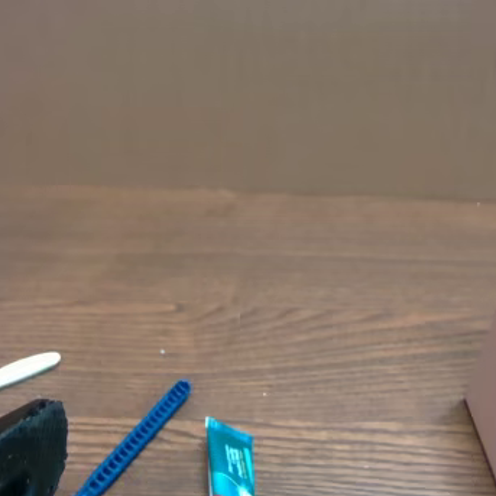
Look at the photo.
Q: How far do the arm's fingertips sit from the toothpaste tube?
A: 19.0 centimeters.
